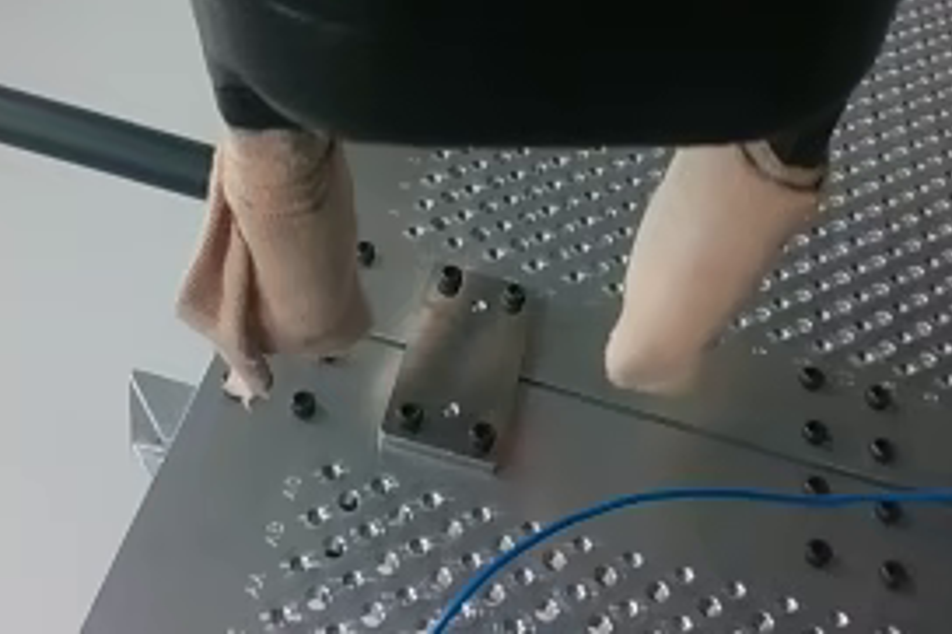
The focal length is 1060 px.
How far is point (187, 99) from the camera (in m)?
1.553
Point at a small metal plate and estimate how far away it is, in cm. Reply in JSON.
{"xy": [449, 415], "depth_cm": 43.6}
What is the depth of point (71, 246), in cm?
138.3
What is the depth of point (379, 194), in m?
0.524
